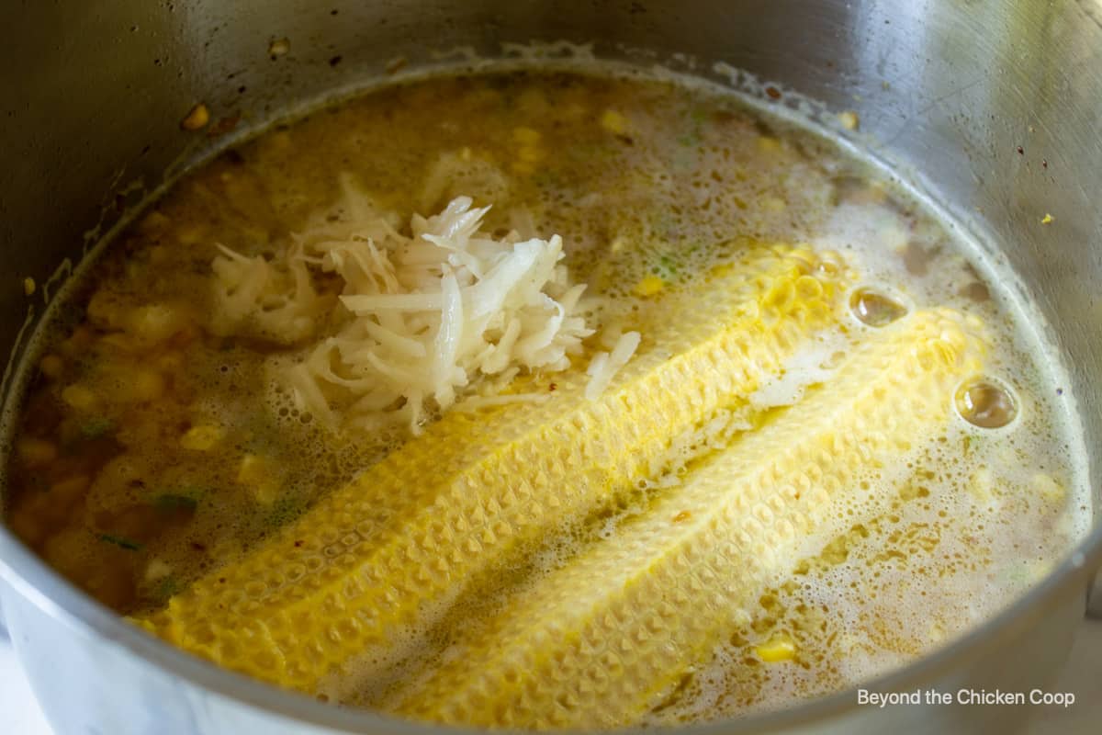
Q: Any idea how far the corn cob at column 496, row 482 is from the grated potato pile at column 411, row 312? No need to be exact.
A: Estimated: 5 cm.
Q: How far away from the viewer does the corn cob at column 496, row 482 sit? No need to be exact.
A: Close to 37 cm.
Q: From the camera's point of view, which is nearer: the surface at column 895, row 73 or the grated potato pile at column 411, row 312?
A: It's the grated potato pile at column 411, row 312.
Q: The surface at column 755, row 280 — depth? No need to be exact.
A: Its depth is about 41 cm.
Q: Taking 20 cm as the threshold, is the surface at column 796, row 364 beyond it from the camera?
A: yes
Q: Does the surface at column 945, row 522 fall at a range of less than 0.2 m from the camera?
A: no
